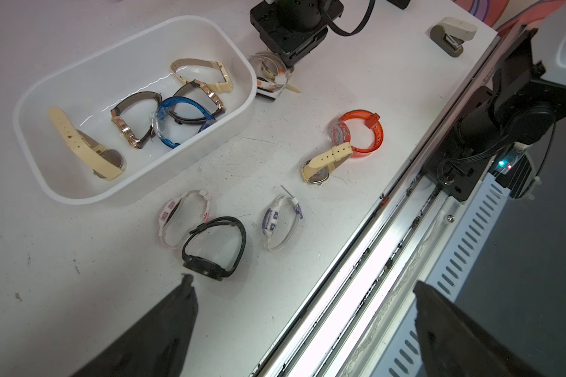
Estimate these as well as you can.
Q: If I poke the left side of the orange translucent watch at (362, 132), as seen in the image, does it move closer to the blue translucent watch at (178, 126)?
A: no
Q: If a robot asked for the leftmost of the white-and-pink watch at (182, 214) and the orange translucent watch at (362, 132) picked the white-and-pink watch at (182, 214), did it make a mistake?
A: no
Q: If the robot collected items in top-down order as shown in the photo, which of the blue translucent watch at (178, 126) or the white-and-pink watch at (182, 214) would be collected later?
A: the white-and-pink watch
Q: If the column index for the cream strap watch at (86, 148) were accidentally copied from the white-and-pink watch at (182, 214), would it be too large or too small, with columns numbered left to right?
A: too large
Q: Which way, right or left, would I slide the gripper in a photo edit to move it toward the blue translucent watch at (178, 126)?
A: left
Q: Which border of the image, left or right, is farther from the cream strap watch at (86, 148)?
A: right
